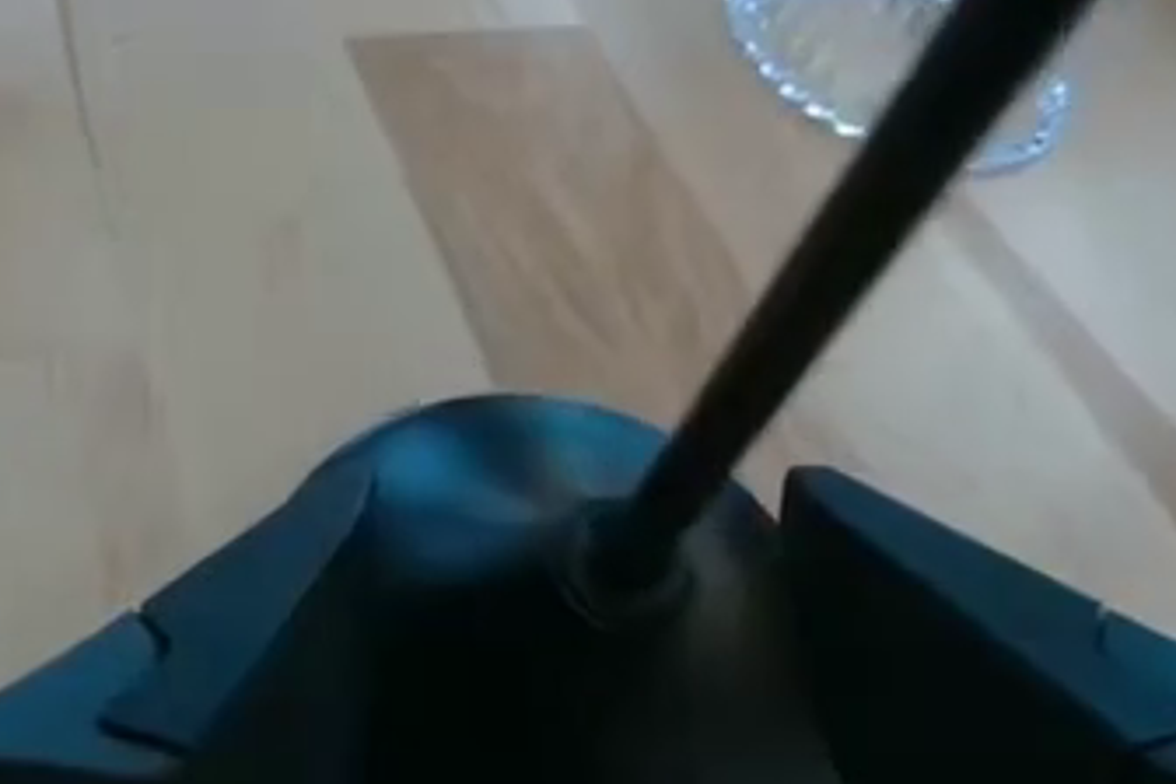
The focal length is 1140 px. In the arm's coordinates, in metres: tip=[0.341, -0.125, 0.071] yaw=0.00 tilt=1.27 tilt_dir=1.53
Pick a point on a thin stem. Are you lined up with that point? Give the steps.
Thin stem: at (936, 75)
Going straight down, the gripper lands at: (588, 526)
Offset right in the image ≈ 0.005 m
Offset up in the image ≈ -0.025 m, ignoring height (the point only appears above the landing spot because of the viewpoint)
Image right, in the arm's axes = (cos(yaw), sin(yaw)) = (cos(0.00), sin(0.00)) = (1.000, 0.000)
Image up, in the arm's axes = (-sin(yaw), cos(yaw)) = (0.000, 1.000)
Move = offset right * image right + offset up * image up = 0.005 * (1.000, 0.000) + (-0.025) * (0.000, 1.000) = (0.005, -0.025) m
New position = tip + move = (0.341, -0.125) + (0.005, -0.025) = (0.346, -0.150) m
Distance to move = sqrt(0.005^2 + (-0.025)^2) = 0.025 m
Lined up (within 0.02 m)? 0.025 >= 0.02, so no
